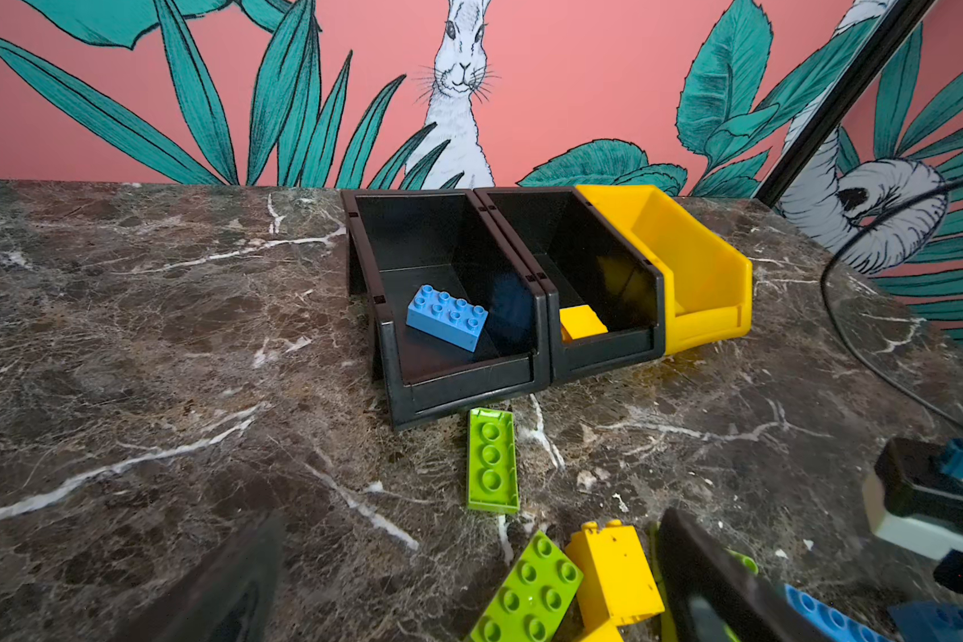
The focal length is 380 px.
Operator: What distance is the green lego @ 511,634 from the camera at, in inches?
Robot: About 7.4 in.
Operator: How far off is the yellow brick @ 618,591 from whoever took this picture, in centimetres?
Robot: About 19.8 cm.
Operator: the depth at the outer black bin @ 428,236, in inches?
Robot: About 14.5 in.
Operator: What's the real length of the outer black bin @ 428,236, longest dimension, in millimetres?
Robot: About 182 mm.
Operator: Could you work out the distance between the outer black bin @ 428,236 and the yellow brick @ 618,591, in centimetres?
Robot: About 28.8 cm.
